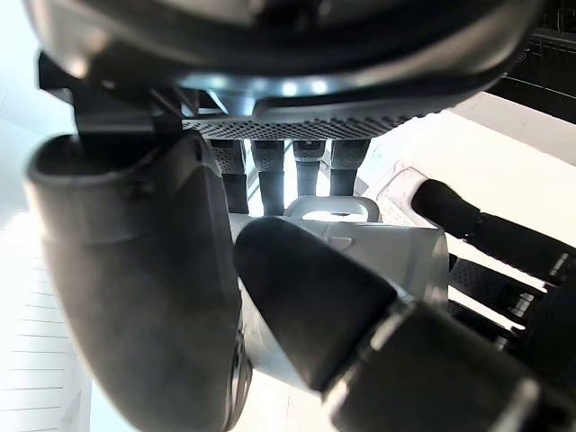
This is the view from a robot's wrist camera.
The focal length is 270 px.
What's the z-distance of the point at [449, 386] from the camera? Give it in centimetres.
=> Estimated at 4.1 centimetres.
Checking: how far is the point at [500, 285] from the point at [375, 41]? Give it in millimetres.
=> approx 111 millimetres
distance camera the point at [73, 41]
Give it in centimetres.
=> I'd estimate 4.1 centimetres.
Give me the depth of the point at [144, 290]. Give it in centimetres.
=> I'd say 4.9 centimetres.
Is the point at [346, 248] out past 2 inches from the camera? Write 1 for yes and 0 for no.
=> 1
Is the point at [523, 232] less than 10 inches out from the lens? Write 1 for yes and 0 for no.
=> 1
